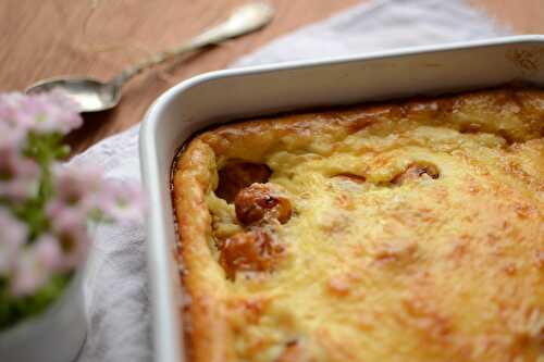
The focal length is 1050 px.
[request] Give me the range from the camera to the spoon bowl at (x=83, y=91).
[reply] ~0.665 meters
